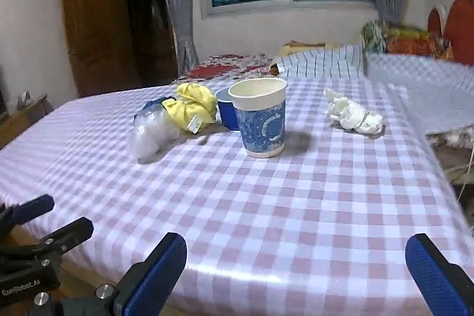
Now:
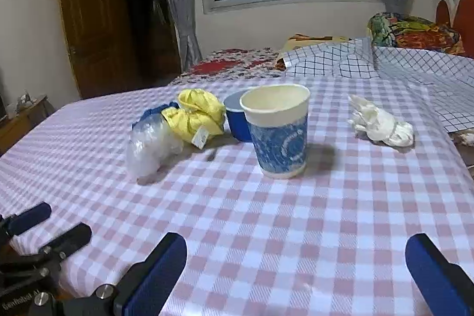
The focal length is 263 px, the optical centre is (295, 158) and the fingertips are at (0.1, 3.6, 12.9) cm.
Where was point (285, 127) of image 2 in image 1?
[265, 110]
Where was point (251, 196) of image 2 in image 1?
[236, 170]
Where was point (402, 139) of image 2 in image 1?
[370, 126]
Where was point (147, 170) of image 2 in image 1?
[148, 151]
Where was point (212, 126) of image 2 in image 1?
[205, 115]
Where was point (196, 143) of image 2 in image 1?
[191, 128]
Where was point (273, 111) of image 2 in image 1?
[255, 97]
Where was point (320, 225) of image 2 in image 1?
[292, 192]
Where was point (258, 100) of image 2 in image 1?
[244, 89]
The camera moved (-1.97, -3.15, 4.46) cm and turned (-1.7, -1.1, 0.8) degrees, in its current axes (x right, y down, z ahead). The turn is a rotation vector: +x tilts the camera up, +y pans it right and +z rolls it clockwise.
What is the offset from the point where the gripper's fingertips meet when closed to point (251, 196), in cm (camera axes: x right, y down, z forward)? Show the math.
Match in image 1: (236, 170)
Lens distortion: small
With the camera's turn undone = (236, 170) rotated by (1.7, 1.1, -0.8) degrees = (241, 163)
Parallax in y = 163 - 196 = -33 px
Pixels from centre = 163 - 158 = 5 px
Depth = (focal length * move down - pixels from centre * move ahead) / parallax = (263 * (-3.15) - 5 * 4.46) / (-33) = (-828.45 - 22.3) / (-33) = -850.75 / (-33) = 25.8 cm
Right of the camera = (x - centre x) * depth / focal length = (251 - 295) * 25.8 / 263 = -4.3 cm
Down from the camera = (y - centre y) * depth / focal length = (196 - 158) * 25.8 / 263 = 3.7 cm
From the fingertips = (right, down, depth) - fingertips = (-4.3, 3.7, 25.8) - (0.1, 3.6, 12.9) = (-4.4, 0.1, 12.9) cm
Between the fingers? no
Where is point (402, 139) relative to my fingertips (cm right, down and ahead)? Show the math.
Match in image 1: (370, 126)
Lens distortion: too large to triangulate
Estimated depth: about 29.9 cm
Right of the camera: about 13.0 cm
Down from the camera: about -2.3 cm
From the fingertips = (right, down, depth) - fingertips = (13.0, -2.3, 29.9) - (0.1, 3.6, 12.9) = (12.9, -5.9, 17.0) cm
Between the fingers? no
